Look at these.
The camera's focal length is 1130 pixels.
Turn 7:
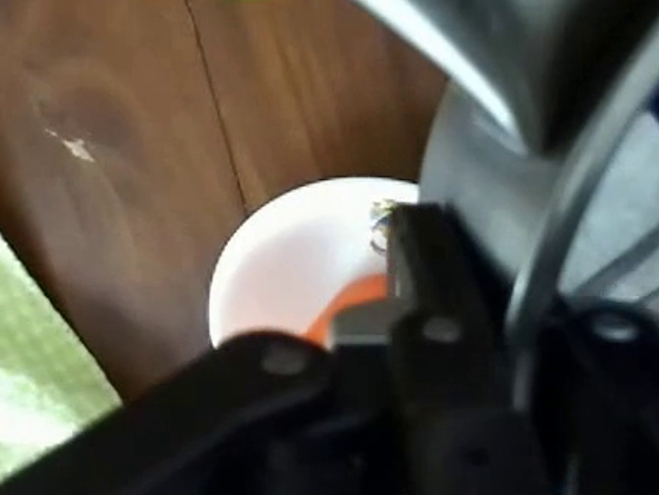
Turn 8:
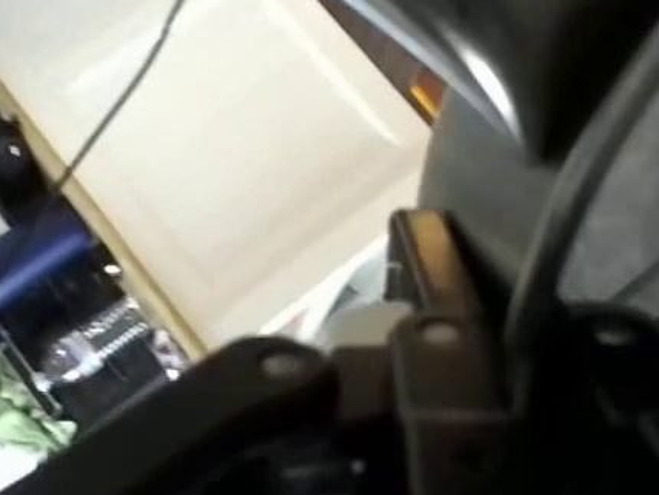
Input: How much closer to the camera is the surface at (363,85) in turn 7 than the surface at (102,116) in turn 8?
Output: 1549 millimeters
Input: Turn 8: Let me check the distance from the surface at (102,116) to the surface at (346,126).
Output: 439 millimeters
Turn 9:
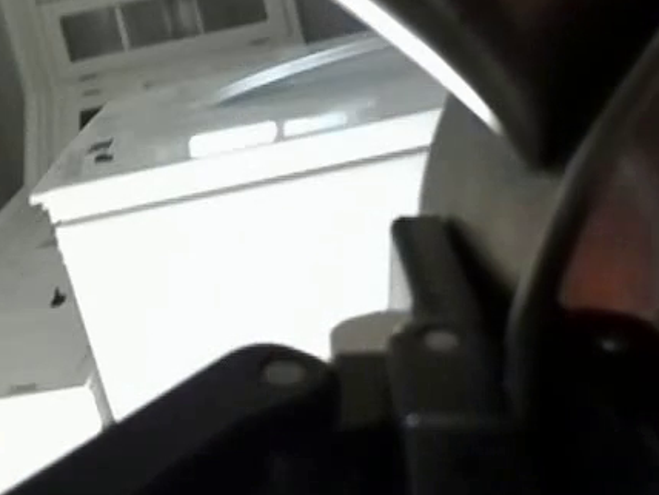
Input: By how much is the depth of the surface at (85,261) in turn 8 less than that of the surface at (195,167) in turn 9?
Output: 651 millimeters
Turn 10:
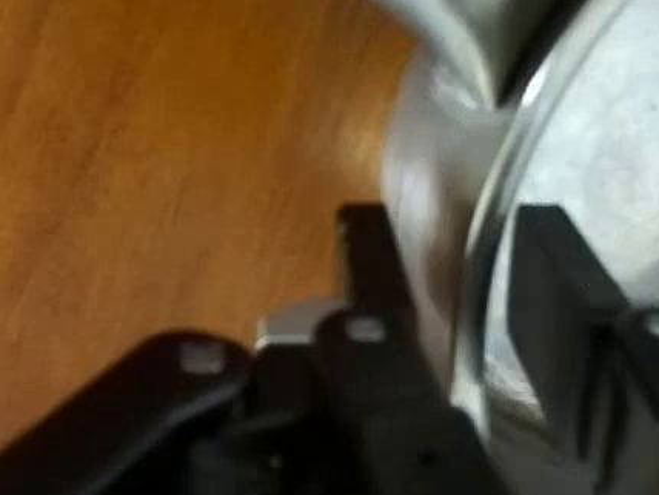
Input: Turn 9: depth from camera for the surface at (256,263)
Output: 2763 millimeters
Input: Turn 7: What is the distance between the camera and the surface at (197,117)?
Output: 442 millimeters
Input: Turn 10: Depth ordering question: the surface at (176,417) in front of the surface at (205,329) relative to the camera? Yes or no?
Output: yes
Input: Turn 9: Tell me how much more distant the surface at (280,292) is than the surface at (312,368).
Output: 2674 millimeters
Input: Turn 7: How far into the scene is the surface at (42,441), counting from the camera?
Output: 517 millimeters
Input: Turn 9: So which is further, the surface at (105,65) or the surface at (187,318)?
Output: the surface at (105,65)
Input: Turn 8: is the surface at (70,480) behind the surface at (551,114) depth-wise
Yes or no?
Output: no
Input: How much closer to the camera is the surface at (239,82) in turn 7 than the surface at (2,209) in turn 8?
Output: 1818 millimeters
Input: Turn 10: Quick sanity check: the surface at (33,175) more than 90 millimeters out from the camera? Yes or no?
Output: yes
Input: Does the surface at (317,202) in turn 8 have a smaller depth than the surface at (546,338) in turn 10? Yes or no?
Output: no
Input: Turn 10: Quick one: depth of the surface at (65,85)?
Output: 207 millimeters
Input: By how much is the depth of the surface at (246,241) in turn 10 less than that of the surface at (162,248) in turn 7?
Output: 250 millimeters
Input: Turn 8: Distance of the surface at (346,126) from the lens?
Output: 2035 millimeters
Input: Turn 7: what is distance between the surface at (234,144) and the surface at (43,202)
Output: 98 millimeters
